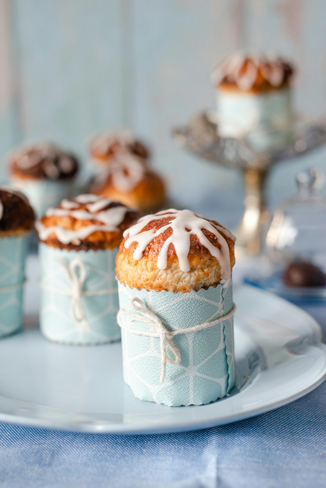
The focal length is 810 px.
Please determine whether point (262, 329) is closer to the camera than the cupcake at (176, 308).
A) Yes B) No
B
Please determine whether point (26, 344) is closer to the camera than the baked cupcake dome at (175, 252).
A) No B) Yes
A
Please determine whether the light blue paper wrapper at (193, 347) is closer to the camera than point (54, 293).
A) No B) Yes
B
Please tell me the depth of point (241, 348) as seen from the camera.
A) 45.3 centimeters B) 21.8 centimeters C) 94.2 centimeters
A
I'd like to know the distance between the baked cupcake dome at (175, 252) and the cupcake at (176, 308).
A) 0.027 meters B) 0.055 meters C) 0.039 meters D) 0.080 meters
A
